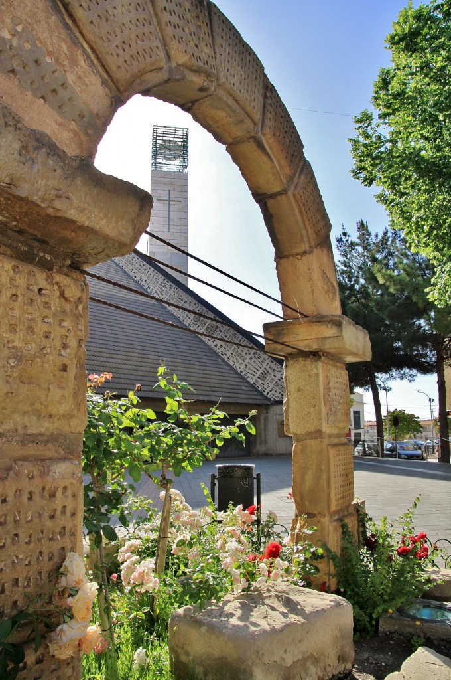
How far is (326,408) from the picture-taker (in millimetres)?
3822

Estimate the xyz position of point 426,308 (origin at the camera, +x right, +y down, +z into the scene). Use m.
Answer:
(7.49, -1.18, 19.80)

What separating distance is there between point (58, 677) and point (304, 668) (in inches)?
52.3

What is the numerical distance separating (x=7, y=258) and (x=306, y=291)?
2.72 m

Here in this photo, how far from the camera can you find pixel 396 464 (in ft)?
54.6

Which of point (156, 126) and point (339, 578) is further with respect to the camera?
point (156, 126)

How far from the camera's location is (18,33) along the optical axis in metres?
1.50

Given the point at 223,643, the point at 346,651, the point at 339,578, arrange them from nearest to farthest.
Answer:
the point at 223,643, the point at 346,651, the point at 339,578

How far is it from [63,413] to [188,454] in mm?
1415

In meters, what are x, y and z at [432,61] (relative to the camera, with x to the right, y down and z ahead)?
(3.74, -5.03, 9.59)

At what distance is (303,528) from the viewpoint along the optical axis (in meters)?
3.49

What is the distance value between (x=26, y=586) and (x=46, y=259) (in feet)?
2.98

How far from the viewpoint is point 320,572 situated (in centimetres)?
356

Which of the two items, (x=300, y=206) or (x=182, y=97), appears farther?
(x=300, y=206)

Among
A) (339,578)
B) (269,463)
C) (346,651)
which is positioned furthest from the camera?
(269,463)

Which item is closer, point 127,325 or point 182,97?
point 182,97

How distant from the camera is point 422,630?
3125 mm

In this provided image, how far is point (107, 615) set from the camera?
2.34m

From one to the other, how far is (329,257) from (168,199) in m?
28.0

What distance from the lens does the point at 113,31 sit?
183 cm

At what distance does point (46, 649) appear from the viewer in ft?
4.71

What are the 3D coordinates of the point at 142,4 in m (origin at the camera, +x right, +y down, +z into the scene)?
(-0.31, -1.26, 2.00)

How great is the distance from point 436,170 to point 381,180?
127cm
